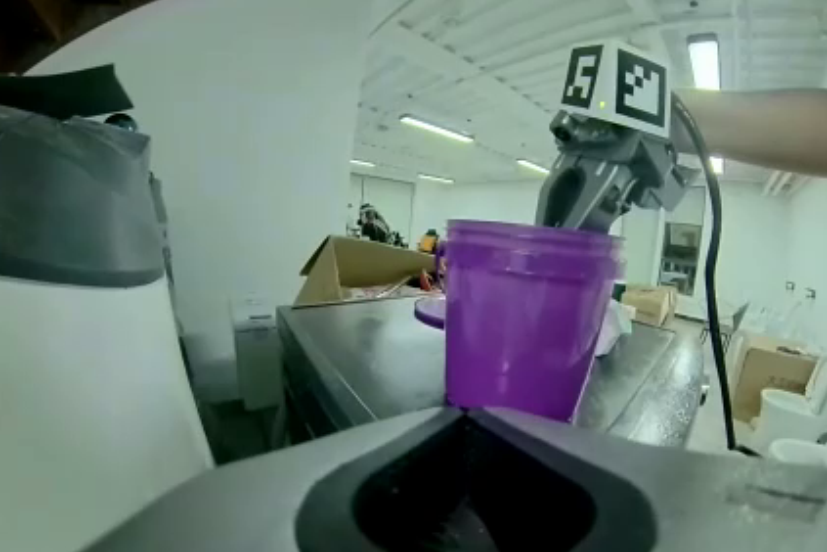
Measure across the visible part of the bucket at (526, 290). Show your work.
True size ≈ 12.4 cm
Edges: (447, 311), (599, 328)
Apparent size = sqrt((599 - 447)^2 + (328 - 311)^2) = 153 px
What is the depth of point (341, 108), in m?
1.404
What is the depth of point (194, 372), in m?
1.037
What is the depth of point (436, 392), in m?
0.273
